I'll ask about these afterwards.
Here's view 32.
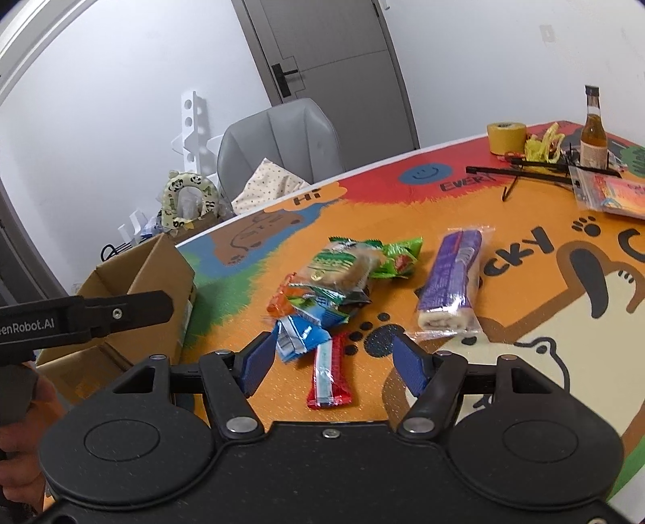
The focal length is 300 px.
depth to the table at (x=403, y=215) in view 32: 40.3cm
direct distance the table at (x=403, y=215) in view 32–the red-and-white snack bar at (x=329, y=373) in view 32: 25.9cm
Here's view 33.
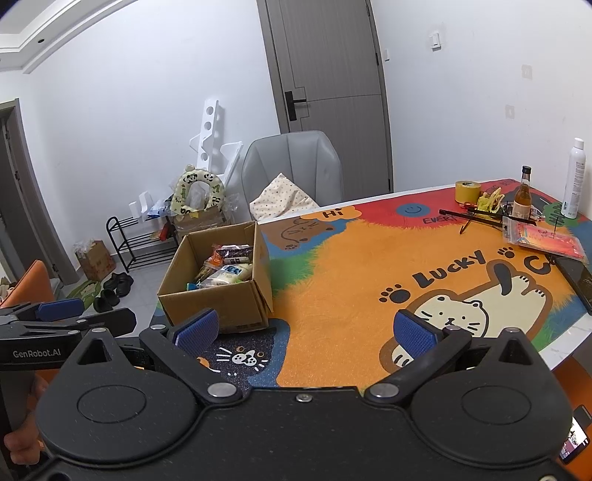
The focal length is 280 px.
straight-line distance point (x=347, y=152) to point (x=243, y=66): 110.1cm
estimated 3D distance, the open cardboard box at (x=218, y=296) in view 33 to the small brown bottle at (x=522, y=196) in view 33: 72.5cm
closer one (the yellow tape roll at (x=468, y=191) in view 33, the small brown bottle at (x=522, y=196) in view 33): the small brown bottle
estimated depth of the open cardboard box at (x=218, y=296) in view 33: 38.0cm
